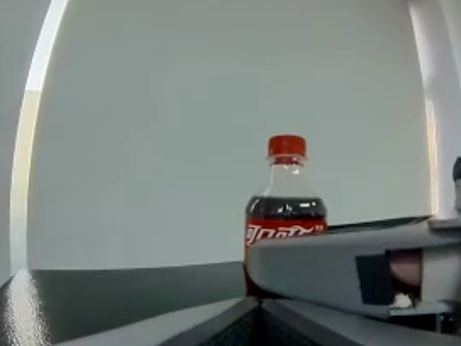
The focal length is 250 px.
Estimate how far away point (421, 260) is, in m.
0.084
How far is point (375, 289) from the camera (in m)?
0.089
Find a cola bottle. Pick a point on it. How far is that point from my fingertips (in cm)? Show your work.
Where the fingertips would meet: pixel (275, 294), depth ≈ 11.0 cm
Cola bottle: pixel (287, 207), depth ≈ 16.9 cm
Ahead = object depth - fingertip depth = 16.9 - 11.0 = 5.9 cm
Right of the fingertips ≈ 1.1 cm
Down from the fingertips ≈ -3.3 cm
Straight-line distance = √(ahead² + right² + down²) = √(5.9² + 1.1² + (-3.3)²) = 6.8 cm
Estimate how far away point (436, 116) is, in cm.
133.2
